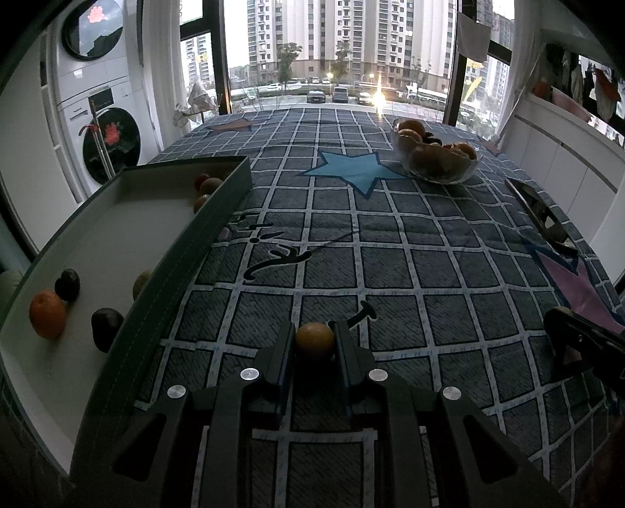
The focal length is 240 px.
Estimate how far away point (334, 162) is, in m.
0.283
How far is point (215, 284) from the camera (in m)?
0.151
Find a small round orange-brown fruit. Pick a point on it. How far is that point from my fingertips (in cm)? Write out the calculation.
Where the fingertips would meet: pixel (314, 330), depth ≈ 13.1 cm
Small round orange-brown fruit: pixel (313, 337), depth ≈ 10.5 cm
Ahead = object depth - fingertip depth = 10.5 - 13.1 = -2.6 cm
Right of the fingertips ≈ 0.0 cm
Down from the fingertips ≈ -0.3 cm
Distance = √(ahead² + right² + down²) = √((-2.6)² + 0.0² + (-0.3)²) = 2.6 cm
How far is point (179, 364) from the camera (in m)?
0.112
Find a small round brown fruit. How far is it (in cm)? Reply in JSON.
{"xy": [209, 186], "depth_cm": 20.2}
